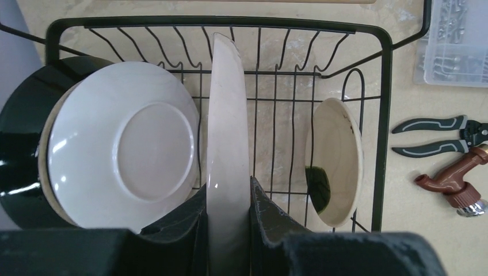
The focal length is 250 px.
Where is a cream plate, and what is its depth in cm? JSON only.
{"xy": [227, 103], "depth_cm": 11.1}
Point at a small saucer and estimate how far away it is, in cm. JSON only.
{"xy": [334, 155], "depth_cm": 31.3}
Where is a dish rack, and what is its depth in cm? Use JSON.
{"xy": [230, 22], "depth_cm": 21.4}
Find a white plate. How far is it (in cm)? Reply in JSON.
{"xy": [124, 144], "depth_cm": 23.4}
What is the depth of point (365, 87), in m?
0.363
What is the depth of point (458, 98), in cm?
36.1
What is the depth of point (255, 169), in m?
0.376
